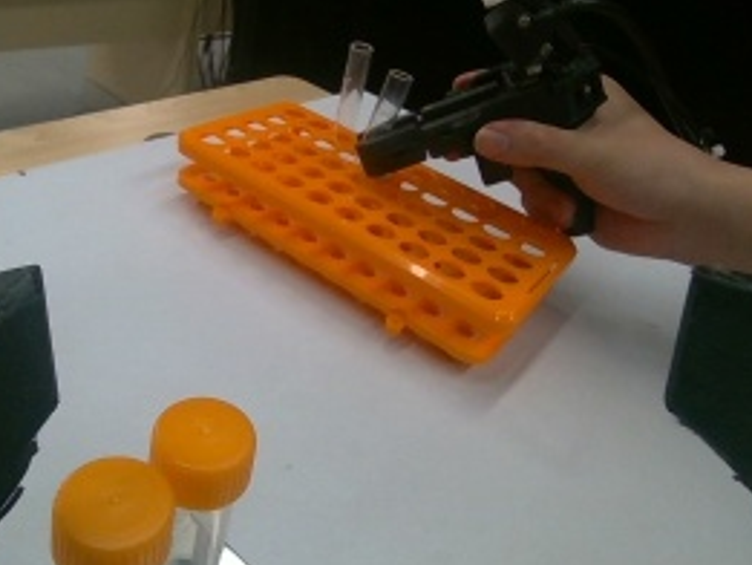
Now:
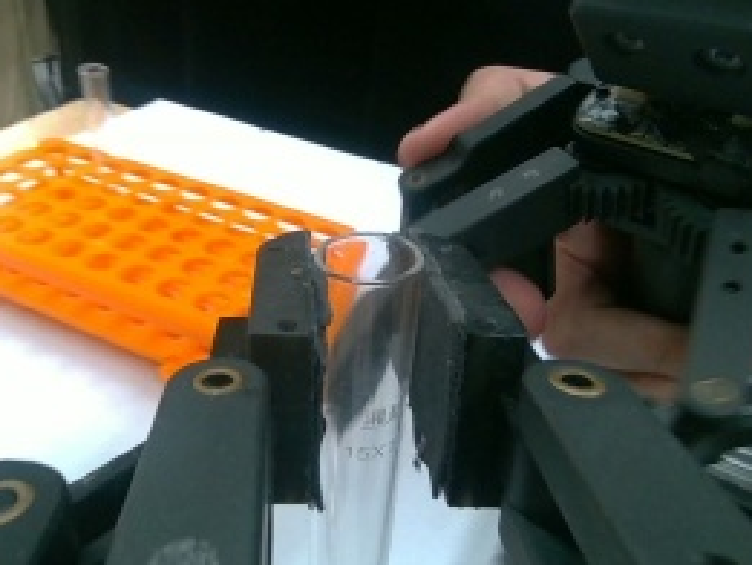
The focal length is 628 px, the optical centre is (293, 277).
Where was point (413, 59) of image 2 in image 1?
hidden
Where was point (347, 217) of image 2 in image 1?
hidden
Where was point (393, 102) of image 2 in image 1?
hidden
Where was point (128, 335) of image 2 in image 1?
[357, 283]
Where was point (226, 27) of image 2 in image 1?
[398, 36]
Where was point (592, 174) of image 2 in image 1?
out of view
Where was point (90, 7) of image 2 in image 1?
out of view
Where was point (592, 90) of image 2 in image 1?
out of view
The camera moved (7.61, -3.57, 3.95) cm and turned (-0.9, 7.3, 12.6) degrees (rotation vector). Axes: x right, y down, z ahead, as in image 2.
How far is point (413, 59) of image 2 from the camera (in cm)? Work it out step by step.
In image 1: hidden, so can't triangulate
Depth by eye ~ 109.3 cm
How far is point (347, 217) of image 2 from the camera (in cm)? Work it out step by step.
In image 1: hidden, so can't triangulate
Depth by eye ~ 47.5 cm
